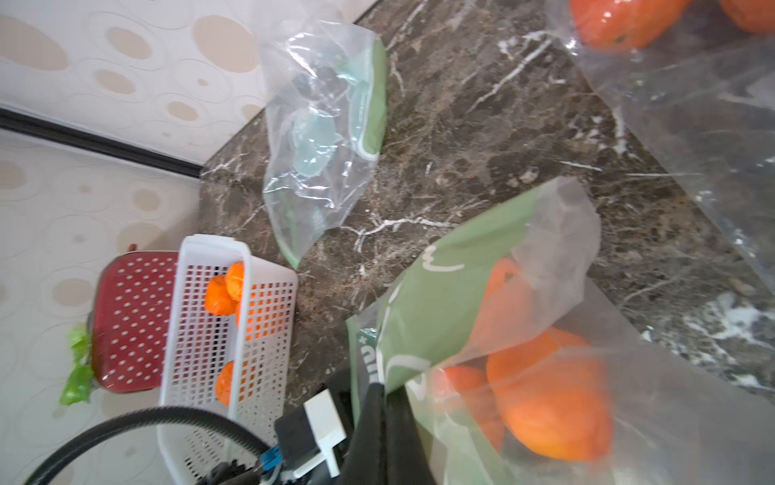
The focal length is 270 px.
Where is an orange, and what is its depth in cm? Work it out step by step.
Position in the image: (219, 304)
Opposite edges: (209, 281), (226, 315)
Span in the image = √((226 − 209)² + (315 − 281)²) = 38 px
Physical span ≈ 6.3 cm
Distance = focal length × physical span ÷ span in the image = 270 × 6.3 ÷ 38 = 44.8 cm
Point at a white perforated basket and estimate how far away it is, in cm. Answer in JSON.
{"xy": [206, 340], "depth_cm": 51.8}
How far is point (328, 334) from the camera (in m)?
0.395
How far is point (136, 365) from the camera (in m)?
0.491
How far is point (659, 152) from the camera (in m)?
0.198
